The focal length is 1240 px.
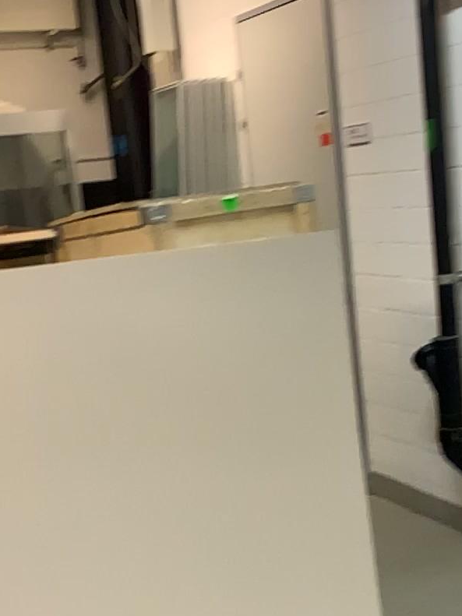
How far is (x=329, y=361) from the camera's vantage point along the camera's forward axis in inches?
130

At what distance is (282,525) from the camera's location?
330cm

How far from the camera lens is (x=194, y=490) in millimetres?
3290

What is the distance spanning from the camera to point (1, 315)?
326 centimetres

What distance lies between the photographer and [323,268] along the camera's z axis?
3292 millimetres

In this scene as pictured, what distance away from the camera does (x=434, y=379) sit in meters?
4.75

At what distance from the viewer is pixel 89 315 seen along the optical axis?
3.27 meters

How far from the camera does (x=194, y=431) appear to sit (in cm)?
329
